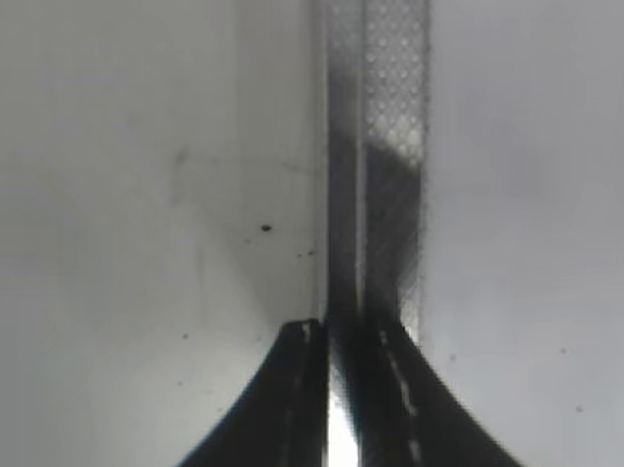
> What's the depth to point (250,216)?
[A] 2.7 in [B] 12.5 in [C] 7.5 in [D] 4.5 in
[D]
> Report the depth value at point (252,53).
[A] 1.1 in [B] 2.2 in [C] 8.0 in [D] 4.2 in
[D]
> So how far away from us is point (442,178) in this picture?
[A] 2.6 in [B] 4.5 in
[B]
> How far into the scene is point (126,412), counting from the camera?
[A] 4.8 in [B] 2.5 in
[A]
